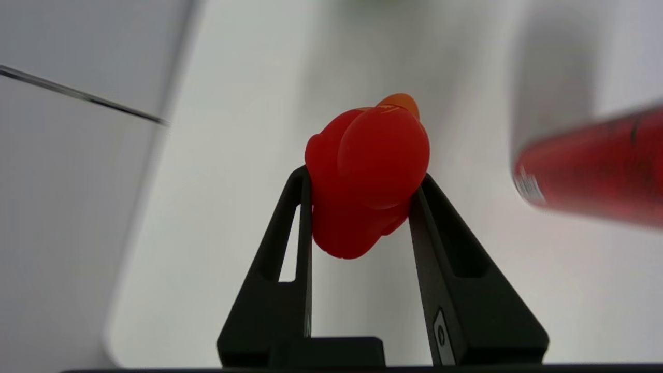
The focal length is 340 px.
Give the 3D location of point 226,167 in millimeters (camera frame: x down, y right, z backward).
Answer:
(-20, -93, -280)

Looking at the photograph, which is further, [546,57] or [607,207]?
[546,57]

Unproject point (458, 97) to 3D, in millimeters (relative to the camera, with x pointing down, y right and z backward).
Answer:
(-72, 94, -257)

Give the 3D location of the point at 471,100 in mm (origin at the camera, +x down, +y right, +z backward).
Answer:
(-69, 104, -256)

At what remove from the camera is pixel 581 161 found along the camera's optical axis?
16.5cm

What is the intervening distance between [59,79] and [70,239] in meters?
0.141

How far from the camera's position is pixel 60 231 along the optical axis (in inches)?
11.70

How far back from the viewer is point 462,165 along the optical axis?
25.6cm

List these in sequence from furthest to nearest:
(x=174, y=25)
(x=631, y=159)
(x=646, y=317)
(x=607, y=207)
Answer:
(x=174, y=25)
(x=646, y=317)
(x=607, y=207)
(x=631, y=159)

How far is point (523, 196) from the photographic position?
24.7 cm

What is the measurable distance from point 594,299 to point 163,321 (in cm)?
34.2

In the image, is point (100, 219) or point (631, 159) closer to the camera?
point (631, 159)

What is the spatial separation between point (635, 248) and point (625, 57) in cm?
14.0

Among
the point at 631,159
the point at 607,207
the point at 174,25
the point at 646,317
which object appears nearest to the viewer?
the point at 631,159

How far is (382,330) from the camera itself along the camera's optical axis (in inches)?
10.33

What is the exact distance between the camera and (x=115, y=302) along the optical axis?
0.955 ft

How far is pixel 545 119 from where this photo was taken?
0.816 feet

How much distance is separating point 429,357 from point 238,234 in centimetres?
18.1

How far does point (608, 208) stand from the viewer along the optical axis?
0.514 feet

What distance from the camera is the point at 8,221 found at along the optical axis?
0.303 meters

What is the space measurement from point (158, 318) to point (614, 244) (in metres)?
0.366

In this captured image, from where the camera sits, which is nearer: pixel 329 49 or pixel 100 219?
pixel 329 49

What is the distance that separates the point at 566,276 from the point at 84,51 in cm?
43.3
